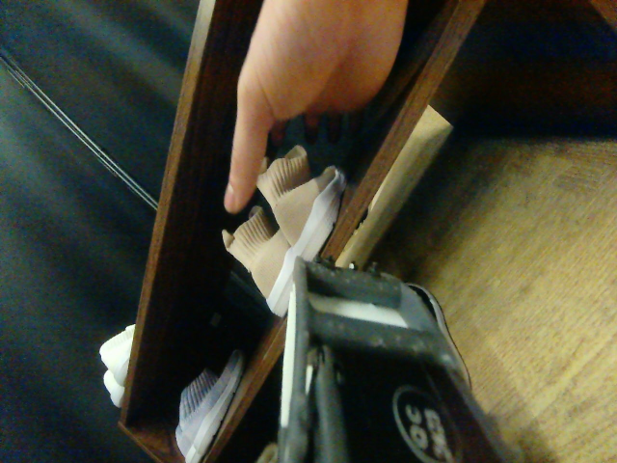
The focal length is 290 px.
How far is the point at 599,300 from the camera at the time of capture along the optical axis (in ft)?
0.422

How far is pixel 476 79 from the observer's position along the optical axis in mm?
228

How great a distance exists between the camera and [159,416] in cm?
33.2

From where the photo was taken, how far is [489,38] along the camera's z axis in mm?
172

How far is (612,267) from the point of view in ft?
0.427

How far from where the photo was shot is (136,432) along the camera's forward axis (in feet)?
1.032

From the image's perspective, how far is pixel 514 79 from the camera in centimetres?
19.2

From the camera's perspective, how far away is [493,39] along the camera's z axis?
0.170 m

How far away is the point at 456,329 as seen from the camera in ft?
0.676
